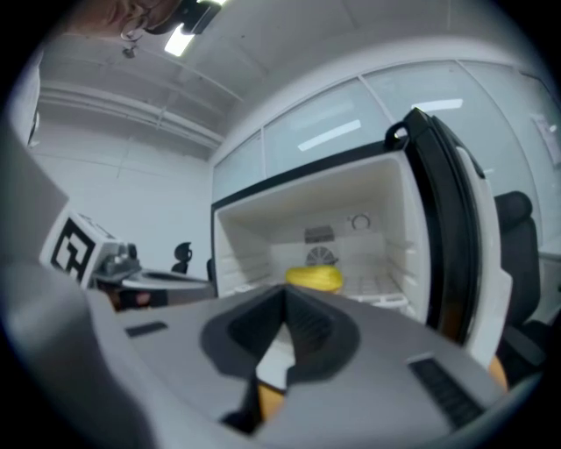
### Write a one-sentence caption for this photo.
A robot gripper faces an open white compartment with a yellow object inside.

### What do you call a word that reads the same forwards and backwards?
A palindrome

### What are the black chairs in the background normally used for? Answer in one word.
Sitting

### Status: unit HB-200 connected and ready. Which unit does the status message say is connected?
HB-200

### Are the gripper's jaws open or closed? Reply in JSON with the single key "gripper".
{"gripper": "closed"}

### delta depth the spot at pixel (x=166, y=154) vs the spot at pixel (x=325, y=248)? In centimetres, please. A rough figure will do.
Approximately 113 centimetres.

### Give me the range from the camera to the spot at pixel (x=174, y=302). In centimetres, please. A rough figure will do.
I'd say 10 centimetres.

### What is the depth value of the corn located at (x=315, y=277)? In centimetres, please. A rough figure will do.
The depth is 21 centimetres.

